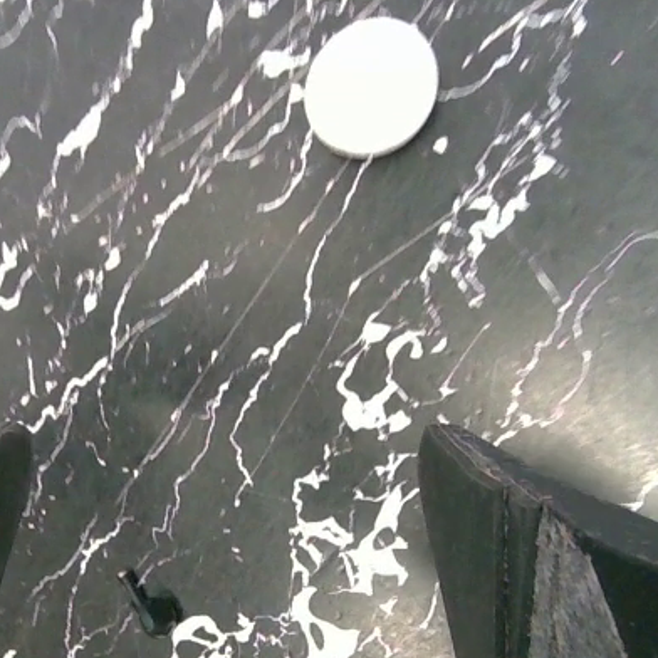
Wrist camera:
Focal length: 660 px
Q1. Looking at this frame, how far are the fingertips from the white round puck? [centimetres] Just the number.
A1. 15.8

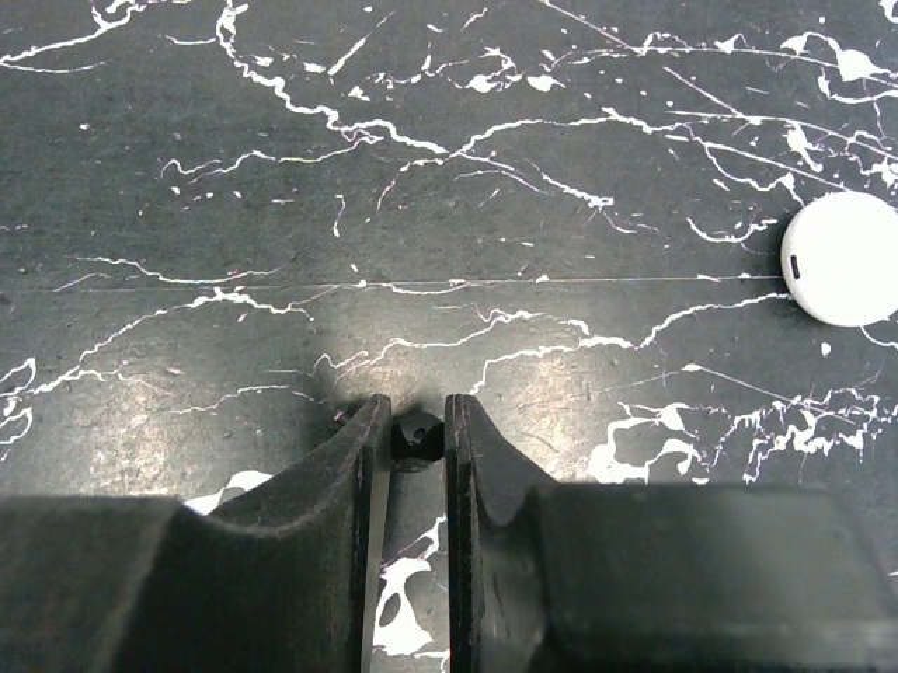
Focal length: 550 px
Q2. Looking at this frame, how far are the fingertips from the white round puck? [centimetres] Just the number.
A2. 16.1

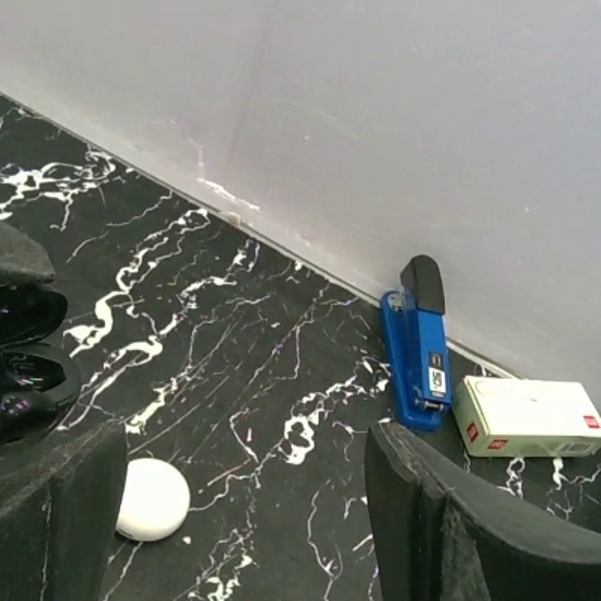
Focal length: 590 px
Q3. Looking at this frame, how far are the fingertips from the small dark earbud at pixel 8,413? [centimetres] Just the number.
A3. 5.6

